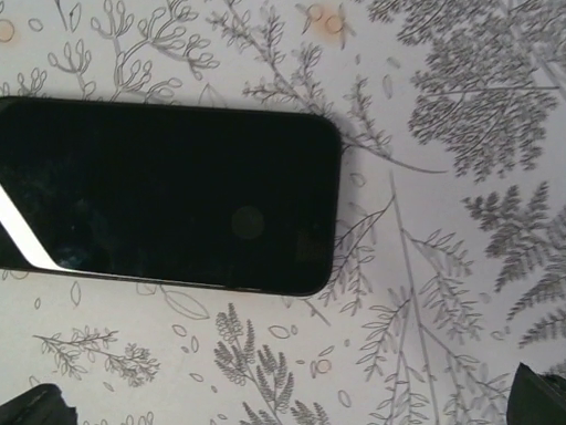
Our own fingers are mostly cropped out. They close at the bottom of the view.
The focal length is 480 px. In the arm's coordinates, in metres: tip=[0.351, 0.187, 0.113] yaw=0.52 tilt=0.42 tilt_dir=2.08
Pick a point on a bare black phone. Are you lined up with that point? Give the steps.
Bare black phone: at (158, 198)
Going straight down, the gripper lands at: (303, 315)
Gap right in the picture ~ -0.056 m
Gap up in the picture ~ 0.048 m
Picture right, in the arm's axes = (cos(yaw), sin(yaw)) = (cos(0.52), sin(0.52)) = (0.868, 0.497)
Picture up, in the arm's axes = (-sin(yaw), cos(yaw)) = (-0.497, 0.868)
Move = gap right * picture right + gap up * picture up = -0.056 * (0.868, 0.497) + 0.048 * (-0.497, 0.868) = (-0.072, 0.014) m
Target = tip + move = (0.351, 0.187) + (-0.072, 0.014) = (0.279, 0.201) m
Distance to move = sqrt((-0.072)**2 + 0.014**2) = 0.073 m
Lined up (within 0.02 m)? 0.073 >= 0.02, so no
